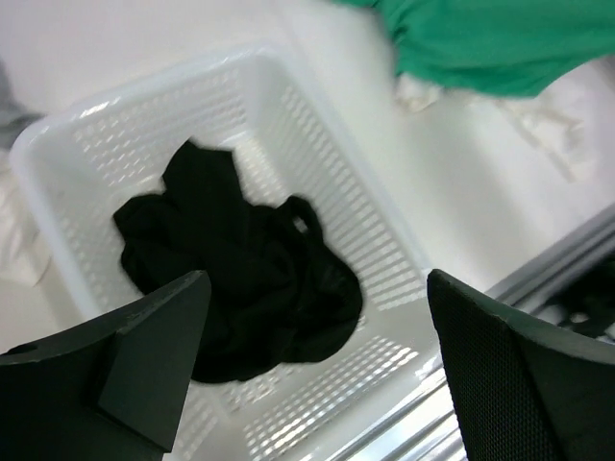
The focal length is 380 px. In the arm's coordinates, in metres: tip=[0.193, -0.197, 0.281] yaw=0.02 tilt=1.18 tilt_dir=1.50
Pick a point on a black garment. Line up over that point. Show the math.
Black garment: pixel (240, 269)
Spot straight below the gripper: (276, 314)
Gap right in the image ≈ -0.030 m
Gap up in the image ≈ 0.038 m
Image right, in the arm's axes = (cos(yaw), sin(yaw)) = (cos(0.02), sin(0.02)) = (1.000, 0.020)
Image up, in the arm's axes = (-sin(yaw), cos(yaw)) = (-0.020, 1.000)
Move = gap right × image right + gap up × image up = -0.030 × (1.000, 0.020) + 0.038 × (-0.020, 1.000) = (-0.031, 0.037) m
Target = tip + move = (0.193, -0.197) + (-0.031, 0.037) = (0.162, -0.160) m
Distance to move = √((-0.031)² + 0.037²) = 0.048 m
Already lined up (within 0.02 m)? 0.048 ≥ 0.02, so no
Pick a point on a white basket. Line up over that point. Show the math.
White basket: pixel (317, 125)
Spot straight below the gripper: (276, 314)
Gap right in the image ≈ 0.035 m
Gap up in the image ≈ 0.181 m
Image right, in the arm's axes = (cos(yaw), sin(yaw)) = (cos(0.02), sin(0.02)) = (1.000, 0.020)
Image up, in the arm's axes = (-sin(yaw), cos(yaw)) = (-0.020, 1.000)
Move = gap right × image right + gap up × image up = 0.035 × (1.000, 0.020) + 0.181 × (-0.020, 1.000) = (0.031, 0.182) m
Target = tip + move = (0.193, -0.197) + (0.031, 0.182) = (0.224, -0.015) m
Distance to move = √(0.031² + 0.182²) = 0.185 m
Already lined up (within 0.02 m)? 0.185 ≥ 0.02, so no
